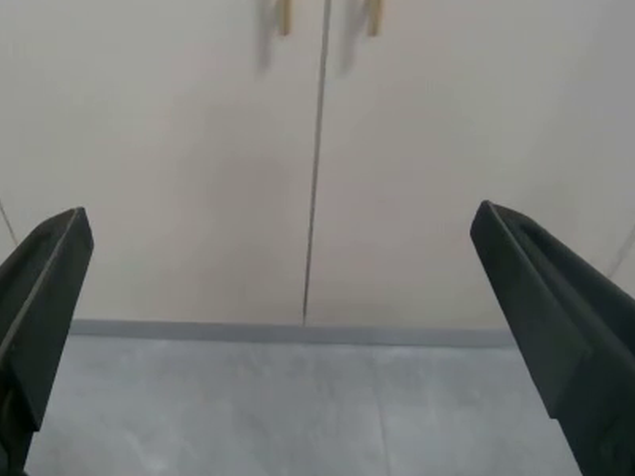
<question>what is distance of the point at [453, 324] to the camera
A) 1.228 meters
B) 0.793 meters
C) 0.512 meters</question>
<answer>B)</answer>
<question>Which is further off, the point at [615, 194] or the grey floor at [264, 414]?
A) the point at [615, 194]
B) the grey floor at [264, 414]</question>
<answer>B)</answer>
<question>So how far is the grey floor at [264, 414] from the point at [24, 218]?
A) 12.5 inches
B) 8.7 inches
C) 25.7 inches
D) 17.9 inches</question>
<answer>D)</answer>
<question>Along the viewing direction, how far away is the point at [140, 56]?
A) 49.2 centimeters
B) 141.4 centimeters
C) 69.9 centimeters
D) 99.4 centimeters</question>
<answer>A)</answer>
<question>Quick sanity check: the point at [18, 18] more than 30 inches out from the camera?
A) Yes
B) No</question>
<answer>B)</answer>
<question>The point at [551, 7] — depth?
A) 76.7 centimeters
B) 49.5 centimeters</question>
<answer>B)</answer>
